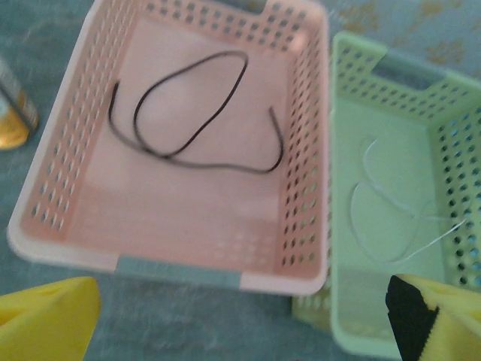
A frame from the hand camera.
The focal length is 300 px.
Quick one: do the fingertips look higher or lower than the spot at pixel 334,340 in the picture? The fingertips are higher in the picture.
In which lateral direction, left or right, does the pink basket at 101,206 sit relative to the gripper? For the pink basket at 101,206, it's left.
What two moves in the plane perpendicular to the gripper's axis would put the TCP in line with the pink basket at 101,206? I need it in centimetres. It's 12.5 cm left and 6.3 cm down.
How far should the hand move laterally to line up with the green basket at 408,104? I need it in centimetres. My estimate is 21.4 cm right.
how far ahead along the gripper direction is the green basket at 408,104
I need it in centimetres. Close to 31.6 cm.
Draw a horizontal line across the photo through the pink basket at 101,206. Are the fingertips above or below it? The fingertips appear below the pink basket at 101,206 in the photo.
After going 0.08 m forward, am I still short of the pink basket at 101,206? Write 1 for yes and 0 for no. 1
